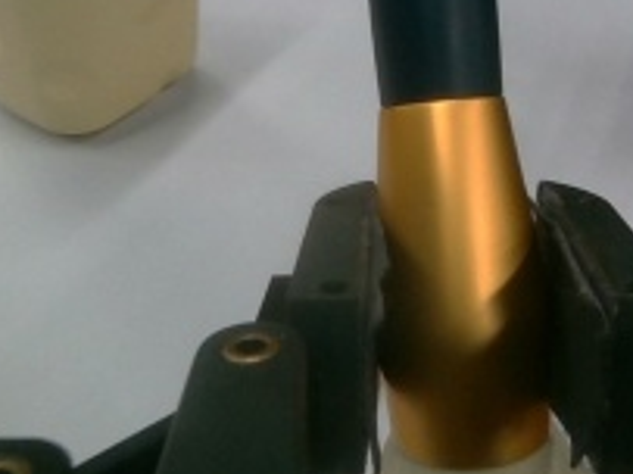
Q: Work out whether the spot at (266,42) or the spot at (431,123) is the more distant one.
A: The spot at (266,42), I'd say.
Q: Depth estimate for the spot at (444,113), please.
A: Around 76 mm.
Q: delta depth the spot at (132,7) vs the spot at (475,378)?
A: About 176 mm further away.
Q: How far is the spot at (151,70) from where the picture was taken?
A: It's about 283 mm away.
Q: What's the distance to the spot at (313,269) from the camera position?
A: 70 mm or so.
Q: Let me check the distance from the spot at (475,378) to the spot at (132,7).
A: Around 219 mm.
